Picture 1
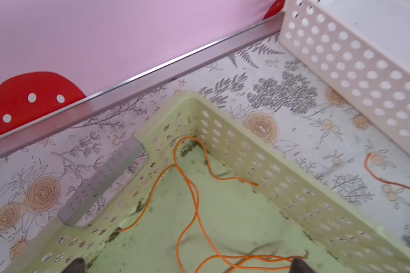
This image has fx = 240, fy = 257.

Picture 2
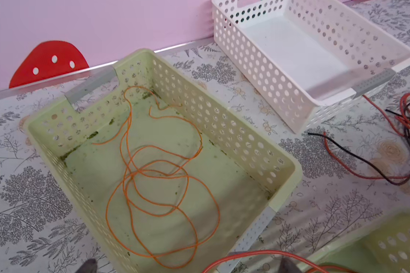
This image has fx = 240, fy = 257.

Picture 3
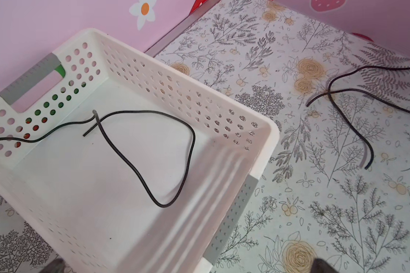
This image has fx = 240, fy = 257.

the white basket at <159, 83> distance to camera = 13.1 inches
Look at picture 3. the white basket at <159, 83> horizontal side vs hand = Left
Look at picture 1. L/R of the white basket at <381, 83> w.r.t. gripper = Right
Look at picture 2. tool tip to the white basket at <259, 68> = 14.6 inches
